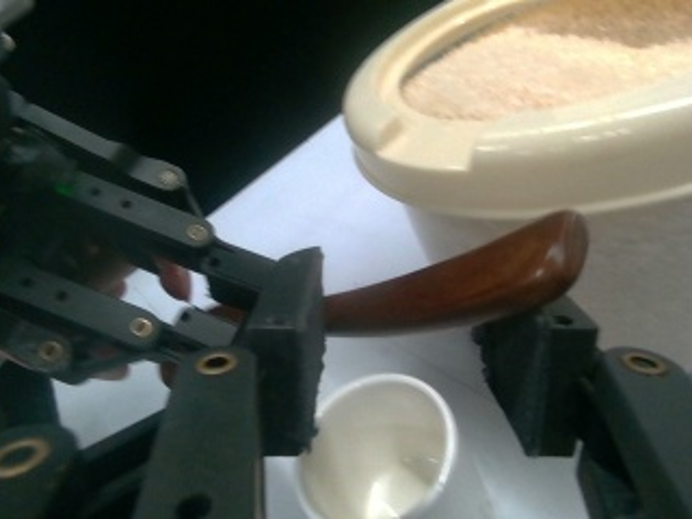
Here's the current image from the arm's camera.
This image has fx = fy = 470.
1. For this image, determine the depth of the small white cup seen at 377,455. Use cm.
21
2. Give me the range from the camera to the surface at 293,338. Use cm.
7
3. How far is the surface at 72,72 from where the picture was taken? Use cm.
96
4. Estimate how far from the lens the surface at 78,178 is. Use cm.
14
